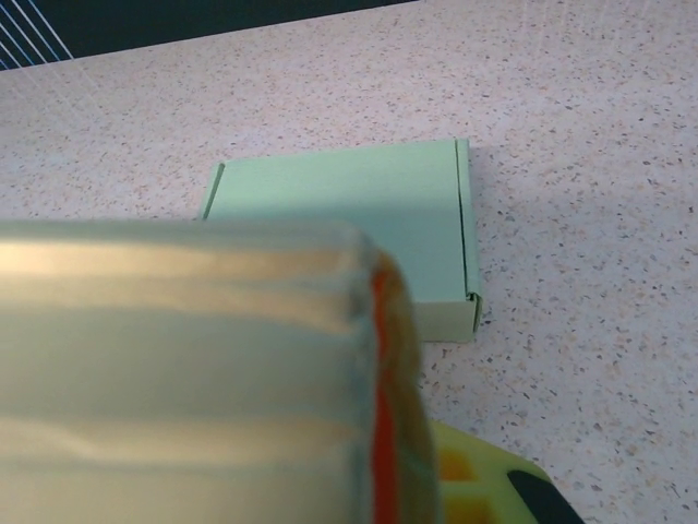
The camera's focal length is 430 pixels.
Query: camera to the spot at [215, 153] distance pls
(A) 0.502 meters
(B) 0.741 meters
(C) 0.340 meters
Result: C
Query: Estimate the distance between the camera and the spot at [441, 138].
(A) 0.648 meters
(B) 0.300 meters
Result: B
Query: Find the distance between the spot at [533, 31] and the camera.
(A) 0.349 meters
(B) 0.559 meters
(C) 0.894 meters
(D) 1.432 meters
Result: A
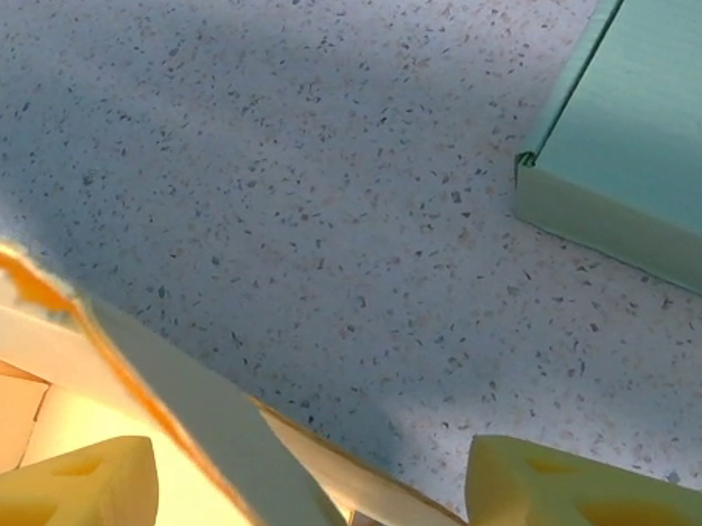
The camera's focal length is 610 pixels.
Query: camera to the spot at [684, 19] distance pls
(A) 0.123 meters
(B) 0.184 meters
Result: B
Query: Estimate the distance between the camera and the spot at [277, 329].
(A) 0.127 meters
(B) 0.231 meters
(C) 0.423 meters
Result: B
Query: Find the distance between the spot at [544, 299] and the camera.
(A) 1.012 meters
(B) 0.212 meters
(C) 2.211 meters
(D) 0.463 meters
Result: B
